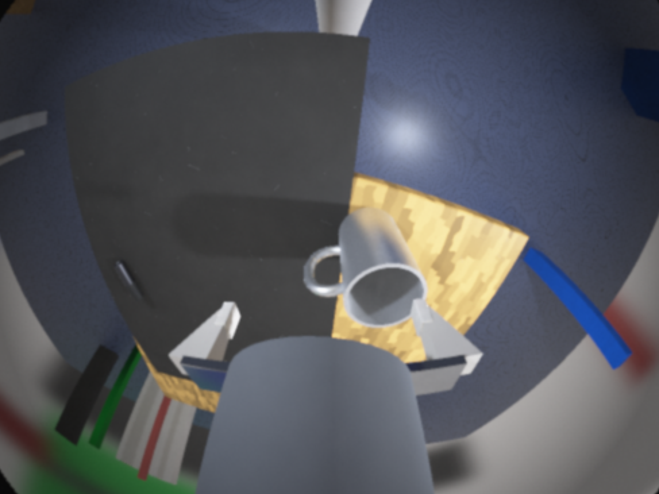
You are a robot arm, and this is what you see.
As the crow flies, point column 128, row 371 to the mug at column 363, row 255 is two thousand one hundred twelve millimetres.
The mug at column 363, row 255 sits one hundred ninety-eight millimetres from the camera.
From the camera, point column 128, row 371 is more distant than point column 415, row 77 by three hundred sixty-five millimetres.
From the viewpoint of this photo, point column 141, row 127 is two hundred sixteen millimetres away.
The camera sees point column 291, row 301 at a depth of three hundred forty-five millimetres.
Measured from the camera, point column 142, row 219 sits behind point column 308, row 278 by fifty millimetres.
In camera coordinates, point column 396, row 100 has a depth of one thousand one millimetres.
